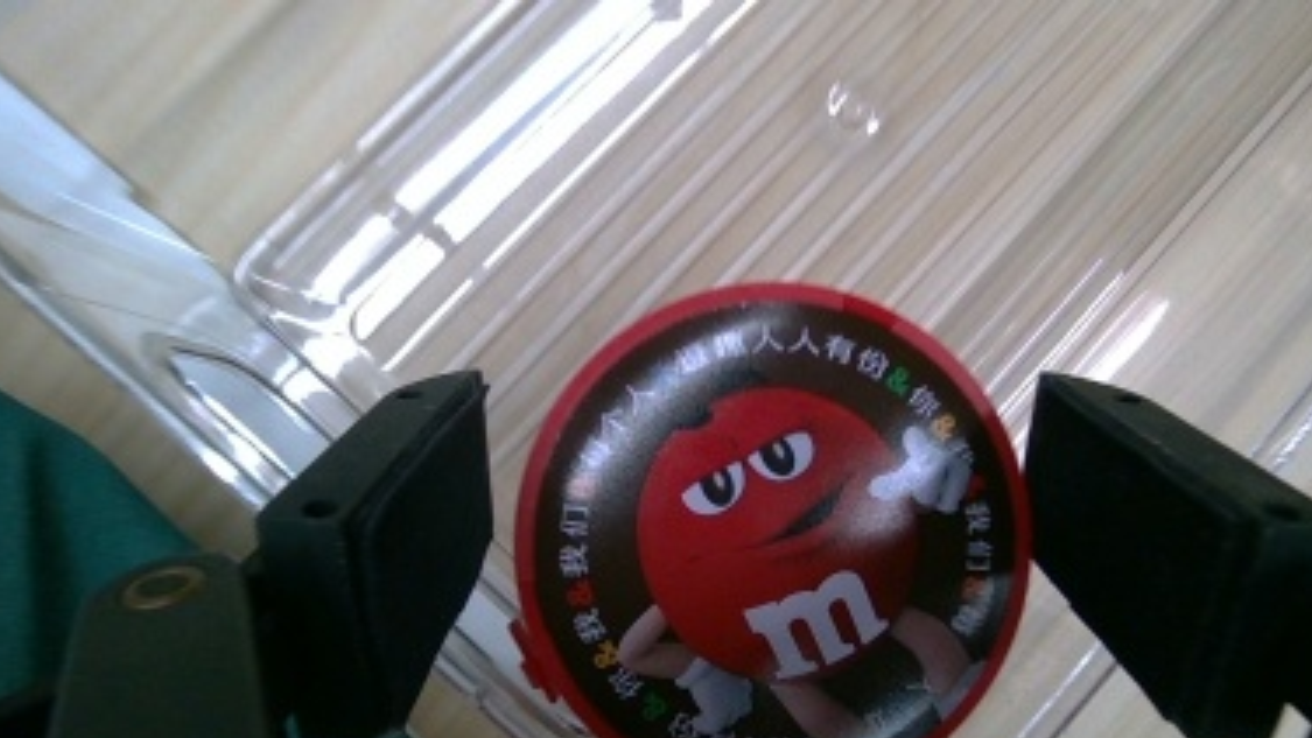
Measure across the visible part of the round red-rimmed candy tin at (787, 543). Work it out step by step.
Physical size ≈ 5.6 cm
Edges: (519, 543), (1026, 543)
Size in pixels = 1026 − 519 = 507 px
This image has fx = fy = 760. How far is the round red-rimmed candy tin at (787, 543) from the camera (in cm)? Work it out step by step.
Depth = focal length × physical size ÷ size in pixels = 760 × 5.6 ÷ 507 = 8.4 cm
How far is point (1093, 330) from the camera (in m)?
0.181
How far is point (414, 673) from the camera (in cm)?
7.6
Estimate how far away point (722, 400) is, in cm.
8.3
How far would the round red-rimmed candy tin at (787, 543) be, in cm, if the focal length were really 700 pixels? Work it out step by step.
Depth = focal length × physical size ÷ size in pixels = 700 × 5.6 ÷ 507 = 7.7 cm
